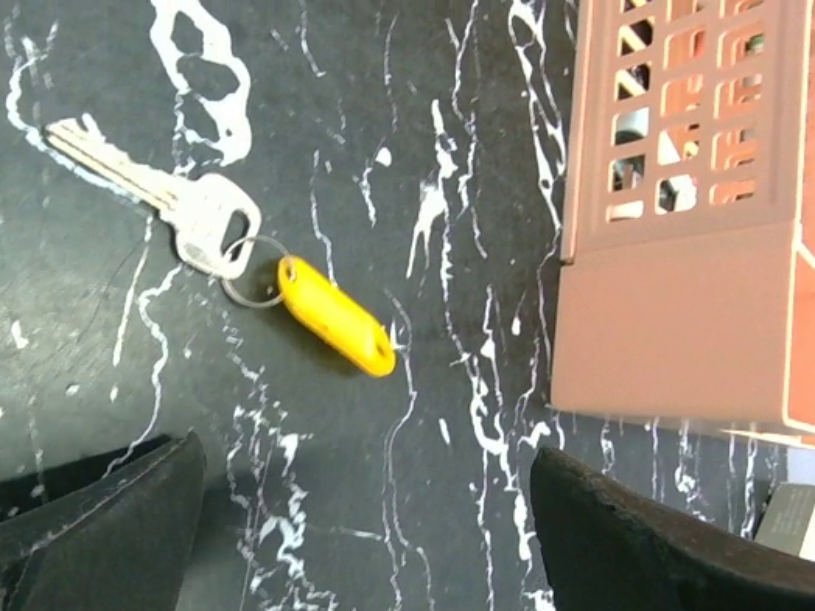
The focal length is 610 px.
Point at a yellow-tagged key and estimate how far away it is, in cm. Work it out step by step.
Position in the image: (313, 299)
Endpoints: (320, 336), (350, 298)
Apparent span = √((350 - 320)² + (336 - 298)²) = 48 px
True span ≈ 1.4 cm
Distance from the camera = focal length · true span / apparent span = 610 · 1.4 / 48 = 17.8 cm
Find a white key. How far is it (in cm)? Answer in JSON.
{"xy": [199, 209], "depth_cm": 15.1}
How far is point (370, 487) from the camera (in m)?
0.194
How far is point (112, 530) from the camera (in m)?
0.098
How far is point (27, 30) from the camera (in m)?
0.126
